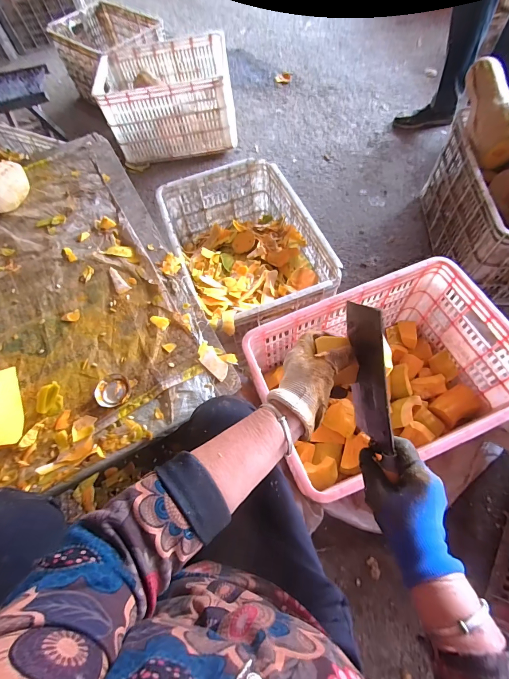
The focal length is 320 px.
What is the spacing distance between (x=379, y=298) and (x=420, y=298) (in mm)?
172

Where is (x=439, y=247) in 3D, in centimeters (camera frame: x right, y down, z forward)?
(61.3, -30.4, 107.1)

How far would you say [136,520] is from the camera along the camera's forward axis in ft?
0.876

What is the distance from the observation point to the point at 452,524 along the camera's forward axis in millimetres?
779

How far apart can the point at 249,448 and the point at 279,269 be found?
0.627m

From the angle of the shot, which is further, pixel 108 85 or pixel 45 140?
pixel 108 85

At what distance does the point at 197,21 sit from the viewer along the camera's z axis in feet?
6.811

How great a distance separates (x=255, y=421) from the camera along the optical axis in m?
0.335

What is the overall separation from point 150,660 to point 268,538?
23.5cm

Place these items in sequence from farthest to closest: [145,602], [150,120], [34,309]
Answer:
[150,120], [34,309], [145,602]

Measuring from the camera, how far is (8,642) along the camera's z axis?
18.3 centimetres

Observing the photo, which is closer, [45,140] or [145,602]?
[145,602]

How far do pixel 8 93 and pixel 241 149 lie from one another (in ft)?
2.937

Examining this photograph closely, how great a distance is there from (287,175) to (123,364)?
1088mm

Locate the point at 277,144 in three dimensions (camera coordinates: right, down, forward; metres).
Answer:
(0.103, -0.879, 1.460)

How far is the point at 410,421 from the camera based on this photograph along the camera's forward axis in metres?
0.755

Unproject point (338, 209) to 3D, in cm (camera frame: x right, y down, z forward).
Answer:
(32.2, -50.1, 124.6)

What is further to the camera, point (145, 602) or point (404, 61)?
point (404, 61)

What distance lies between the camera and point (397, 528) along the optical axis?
334mm

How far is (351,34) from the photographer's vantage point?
1851mm

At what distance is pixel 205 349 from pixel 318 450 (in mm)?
390

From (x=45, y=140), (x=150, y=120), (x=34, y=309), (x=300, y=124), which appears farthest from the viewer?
(x=300, y=124)

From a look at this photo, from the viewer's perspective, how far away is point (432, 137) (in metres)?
1.383
